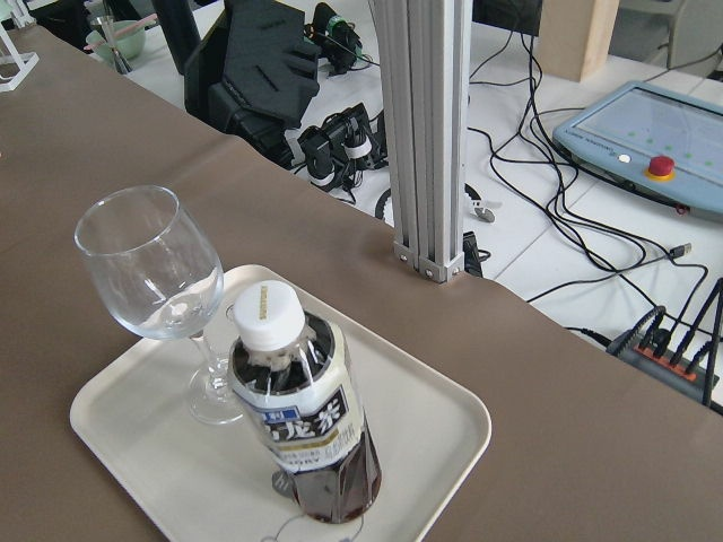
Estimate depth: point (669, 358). The image puts point (669, 358) at a depth of 0.491 m.
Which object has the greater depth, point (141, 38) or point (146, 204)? Between point (141, 38) and point (146, 204), the more distant from the lens is point (141, 38).
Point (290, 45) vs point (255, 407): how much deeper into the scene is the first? The camera's distance to point (290, 45) is greater than its distance to point (255, 407) by 0.609 m.
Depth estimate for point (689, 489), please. The range from the camera to point (689, 489) is 0.358 m.
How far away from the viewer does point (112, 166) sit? Measured from the camera, point (112, 166) is 0.730 m away.
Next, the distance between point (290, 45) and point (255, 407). Measured point to point, point (290, 45) and point (255, 407) are 0.755 m apart.
